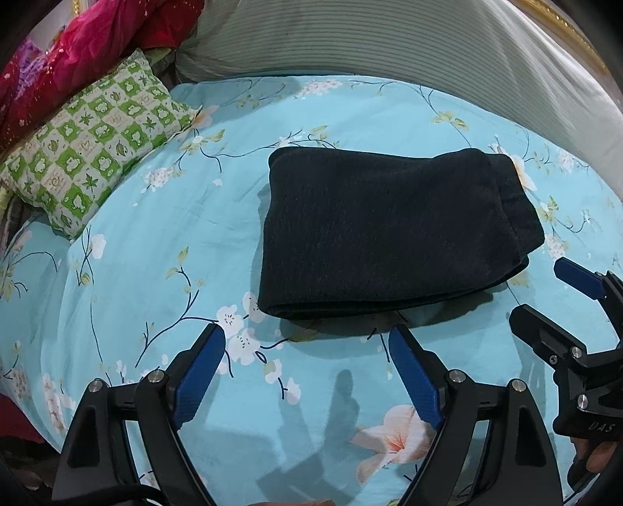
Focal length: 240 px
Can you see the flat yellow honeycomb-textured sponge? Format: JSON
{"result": false}
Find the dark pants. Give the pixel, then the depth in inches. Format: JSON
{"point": [386, 230], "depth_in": 6.4}
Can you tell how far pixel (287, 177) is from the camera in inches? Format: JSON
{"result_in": 7.5}
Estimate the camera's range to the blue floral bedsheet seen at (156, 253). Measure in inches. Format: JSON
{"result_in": 8.9}
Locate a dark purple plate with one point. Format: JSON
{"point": null}
